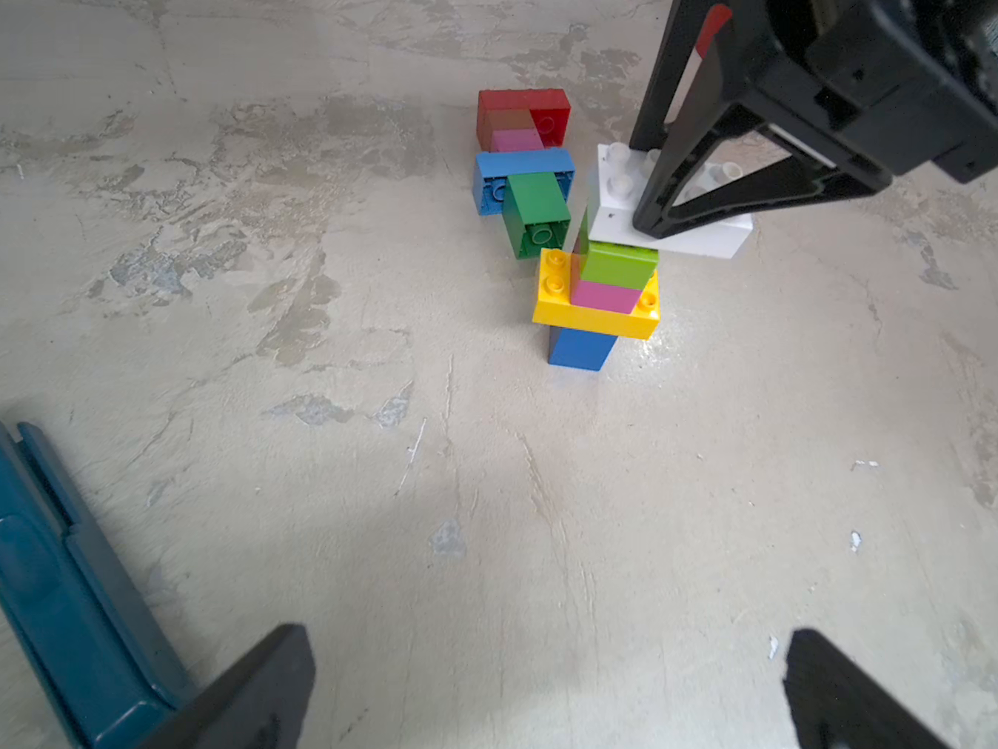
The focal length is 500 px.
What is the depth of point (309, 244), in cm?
29.8
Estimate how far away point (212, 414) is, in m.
0.243
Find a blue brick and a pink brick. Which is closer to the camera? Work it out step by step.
Blue brick: pixel (579, 348), depth: about 27.6 cm
Pink brick: pixel (510, 141), depth: about 32.6 cm
Compare the depths: 27.6 < 32.6
Closer: blue brick
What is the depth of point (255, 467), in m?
0.235
